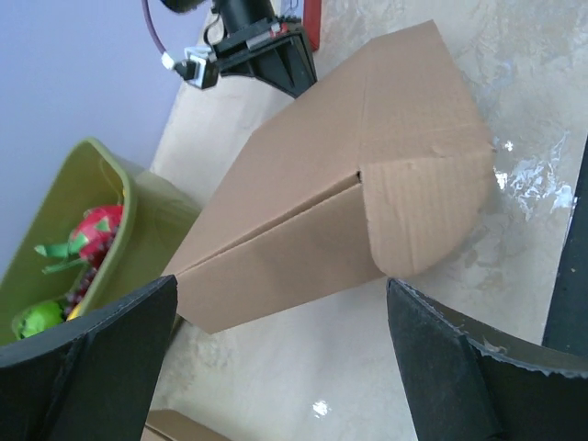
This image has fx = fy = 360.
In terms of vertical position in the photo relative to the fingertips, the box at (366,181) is further up.
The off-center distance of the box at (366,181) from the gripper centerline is 4 cm right.
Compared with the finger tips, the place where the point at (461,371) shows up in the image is lower.
